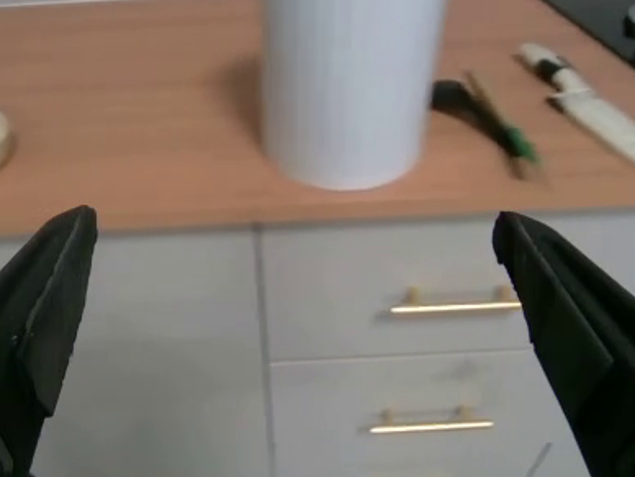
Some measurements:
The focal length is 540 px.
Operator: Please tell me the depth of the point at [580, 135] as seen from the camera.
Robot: Close to 51.9 centimetres.
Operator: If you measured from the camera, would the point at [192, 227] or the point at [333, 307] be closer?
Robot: The closer one is the point at [192, 227].
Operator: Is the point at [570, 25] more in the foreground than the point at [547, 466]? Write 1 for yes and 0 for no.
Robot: 1
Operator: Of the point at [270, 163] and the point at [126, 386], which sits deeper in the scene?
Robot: Farther: the point at [126, 386]
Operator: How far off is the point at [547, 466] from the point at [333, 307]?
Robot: 53.3 centimetres or so.
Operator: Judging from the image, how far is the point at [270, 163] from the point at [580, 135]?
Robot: They're about 28.4 centimetres apart.
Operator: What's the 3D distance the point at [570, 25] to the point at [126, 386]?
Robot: I get 70.2 centimetres.
